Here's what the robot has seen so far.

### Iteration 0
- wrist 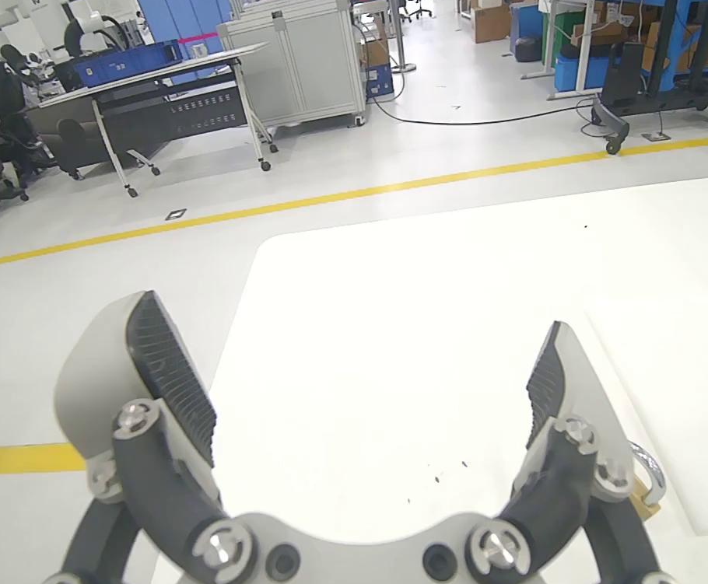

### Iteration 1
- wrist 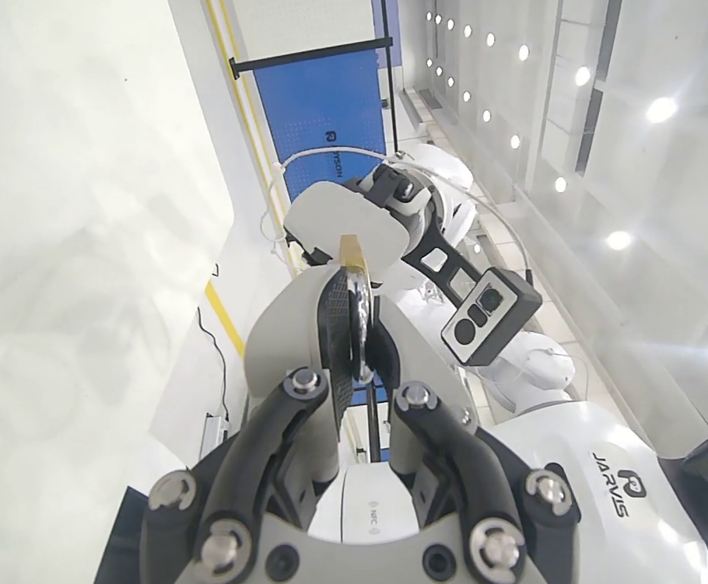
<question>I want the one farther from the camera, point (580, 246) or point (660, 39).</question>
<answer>point (580, 246)</answer>
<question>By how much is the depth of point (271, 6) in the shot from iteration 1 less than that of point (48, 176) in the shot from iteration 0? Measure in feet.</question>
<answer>3.8 feet</answer>
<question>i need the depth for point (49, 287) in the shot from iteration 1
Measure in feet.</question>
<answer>0.9 feet</answer>
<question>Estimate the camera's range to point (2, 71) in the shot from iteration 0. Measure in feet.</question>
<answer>10.6 feet</answer>
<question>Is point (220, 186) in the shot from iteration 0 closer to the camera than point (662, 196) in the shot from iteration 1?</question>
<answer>yes</answer>
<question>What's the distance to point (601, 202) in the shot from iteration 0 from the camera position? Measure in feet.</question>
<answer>1.5 feet</answer>
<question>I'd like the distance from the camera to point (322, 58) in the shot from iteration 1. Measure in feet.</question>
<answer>9.0 feet</answer>
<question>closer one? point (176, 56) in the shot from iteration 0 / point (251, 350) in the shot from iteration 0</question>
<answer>point (251, 350) in the shot from iteration 0</answer>
